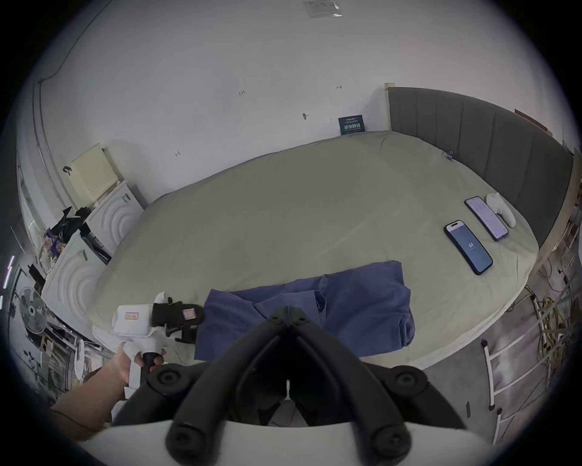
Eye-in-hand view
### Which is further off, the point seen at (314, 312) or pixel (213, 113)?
Pixel (213, 113)

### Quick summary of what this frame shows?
A wide-angle view of a bed with a greenish-grey sheet, a dark blue cloth laid near the gripper, phones on the right side, and a hand holding a white and black device at the lower left.

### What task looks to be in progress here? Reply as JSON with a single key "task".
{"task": "handling a piece of fabric on a bed, possibly folding it"}

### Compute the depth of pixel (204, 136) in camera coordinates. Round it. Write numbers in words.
One hundred centimetres

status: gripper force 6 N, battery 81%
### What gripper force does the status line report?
6 N

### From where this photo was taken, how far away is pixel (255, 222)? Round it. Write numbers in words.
Fifty-two centimetres

